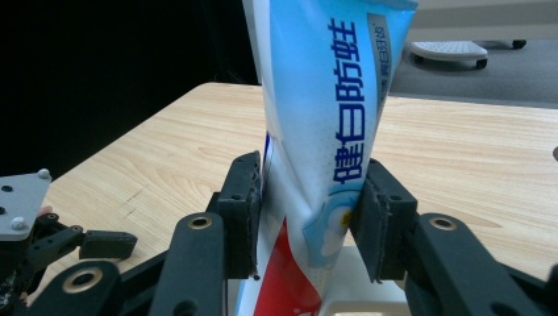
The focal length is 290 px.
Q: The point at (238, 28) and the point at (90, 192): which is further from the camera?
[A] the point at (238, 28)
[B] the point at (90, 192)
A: A
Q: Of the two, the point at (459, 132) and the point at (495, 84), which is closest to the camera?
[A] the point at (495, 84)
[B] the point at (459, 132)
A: B
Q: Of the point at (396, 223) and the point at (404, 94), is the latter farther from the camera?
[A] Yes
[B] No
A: A
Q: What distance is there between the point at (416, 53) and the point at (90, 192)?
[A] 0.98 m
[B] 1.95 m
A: B
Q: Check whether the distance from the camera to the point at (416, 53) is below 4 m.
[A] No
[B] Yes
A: B
